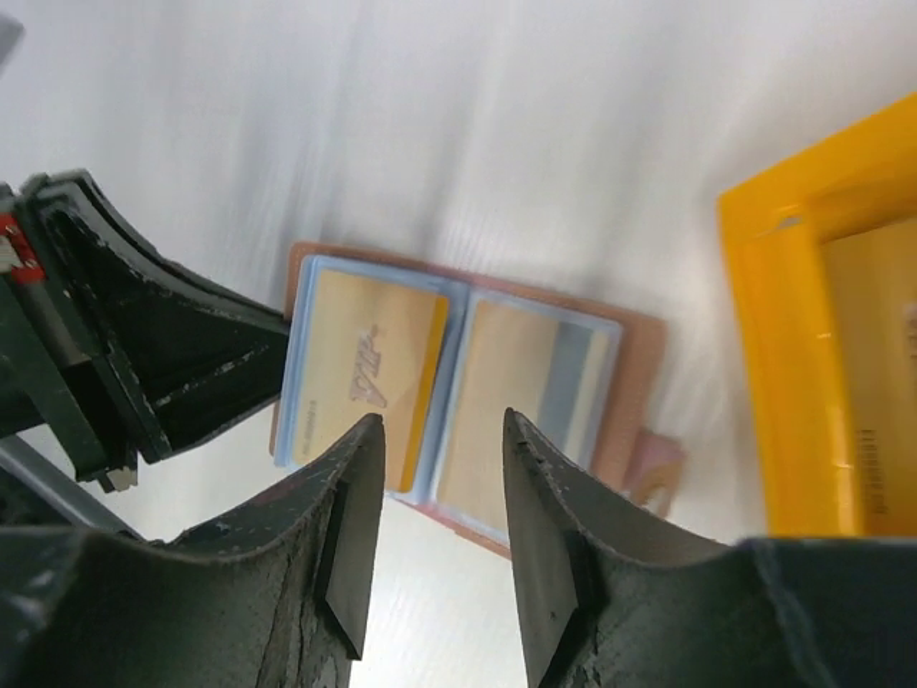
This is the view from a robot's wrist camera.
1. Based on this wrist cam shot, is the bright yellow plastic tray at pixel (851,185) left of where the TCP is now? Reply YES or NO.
NO
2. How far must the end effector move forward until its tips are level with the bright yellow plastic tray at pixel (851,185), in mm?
Around 25 mm forward.
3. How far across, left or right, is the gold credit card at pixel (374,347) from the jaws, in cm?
I'd say 2.9 cm left.
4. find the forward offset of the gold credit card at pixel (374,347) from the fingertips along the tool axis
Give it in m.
0.064 m more.
